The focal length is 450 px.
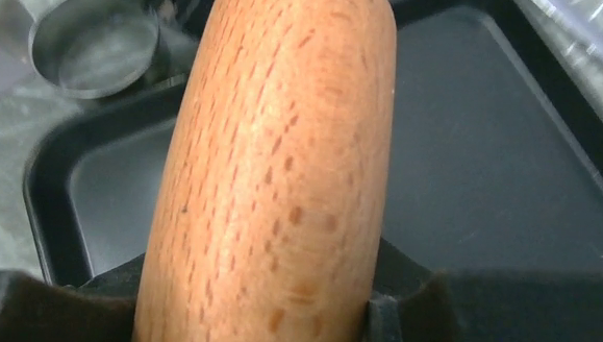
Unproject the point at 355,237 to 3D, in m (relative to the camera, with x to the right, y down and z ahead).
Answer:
(0.007, 0.009, 0.063)

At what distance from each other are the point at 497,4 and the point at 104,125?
0.279m

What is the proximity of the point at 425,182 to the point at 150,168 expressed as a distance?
0.176 m

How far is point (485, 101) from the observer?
11.99 inches

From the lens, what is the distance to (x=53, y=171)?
0.280m

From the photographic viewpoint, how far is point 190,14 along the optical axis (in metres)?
0.233

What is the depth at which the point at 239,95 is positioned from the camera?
6.4cm

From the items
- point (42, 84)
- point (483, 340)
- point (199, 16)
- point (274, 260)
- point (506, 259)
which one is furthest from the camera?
point (42, 84)

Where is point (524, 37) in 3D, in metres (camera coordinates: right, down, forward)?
(0.153, -0.092, 0.302)

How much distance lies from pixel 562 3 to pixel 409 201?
0.630ft

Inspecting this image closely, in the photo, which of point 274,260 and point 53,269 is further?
point 53,269

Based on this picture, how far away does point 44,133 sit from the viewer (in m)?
0.295

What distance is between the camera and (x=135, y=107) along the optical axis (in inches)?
11.14

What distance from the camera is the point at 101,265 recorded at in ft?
0.892

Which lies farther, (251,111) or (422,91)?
(422,91)

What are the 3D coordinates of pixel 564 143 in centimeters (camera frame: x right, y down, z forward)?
(17.5, -1.8, 29.6)

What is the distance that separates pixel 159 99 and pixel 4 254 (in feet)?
0.429

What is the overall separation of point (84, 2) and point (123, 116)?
0.286ft

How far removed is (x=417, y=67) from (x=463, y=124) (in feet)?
0.168

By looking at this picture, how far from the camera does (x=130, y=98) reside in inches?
10.92

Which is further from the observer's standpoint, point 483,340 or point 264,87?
point 264,87

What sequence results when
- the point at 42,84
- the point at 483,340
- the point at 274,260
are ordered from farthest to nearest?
the point at 42,84 > the point at 274,260 > the point at 483,340

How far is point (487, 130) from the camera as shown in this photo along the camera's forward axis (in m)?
0.299
